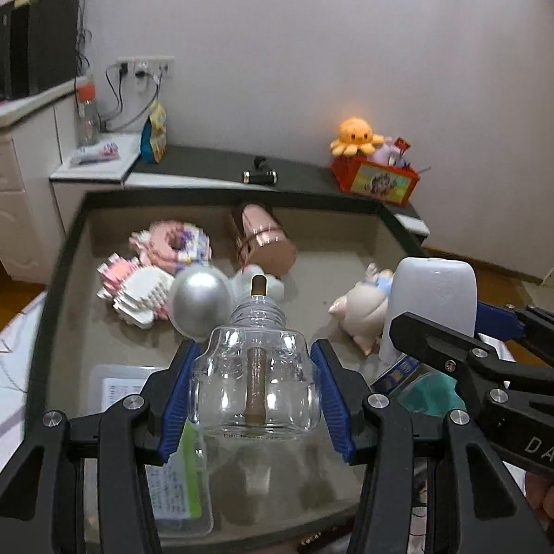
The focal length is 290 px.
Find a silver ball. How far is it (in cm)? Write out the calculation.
Position in the image: (201, 297)
Edge pixels: (172, 323), (226, 277)
Size in the image = √((226 - 172)² + (323 - 277)²) = 71 px
Physical size ≈ 4.4 cm
Distance from the camera = focal length · physical size / size in the image = 290 · 4.4 / 71 = 18.0 cm
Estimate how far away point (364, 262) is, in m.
0.28
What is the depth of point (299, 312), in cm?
22.0
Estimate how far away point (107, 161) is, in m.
0.88
